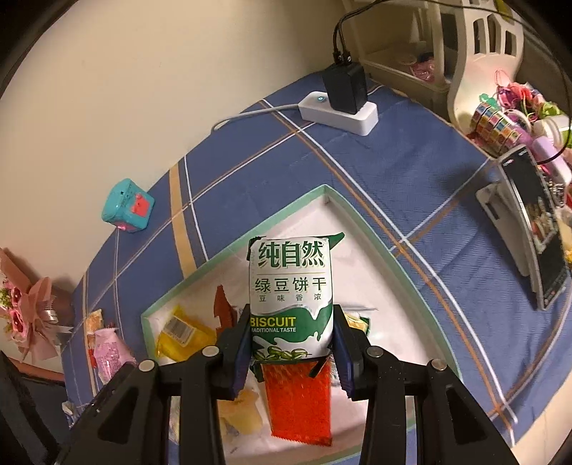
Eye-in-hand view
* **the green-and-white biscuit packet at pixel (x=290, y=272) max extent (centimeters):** 5.8
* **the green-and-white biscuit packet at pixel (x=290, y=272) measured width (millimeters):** 38
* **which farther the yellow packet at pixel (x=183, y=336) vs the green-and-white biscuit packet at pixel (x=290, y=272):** yellow packet
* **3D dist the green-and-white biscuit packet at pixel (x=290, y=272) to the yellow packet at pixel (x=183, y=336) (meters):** 0.164
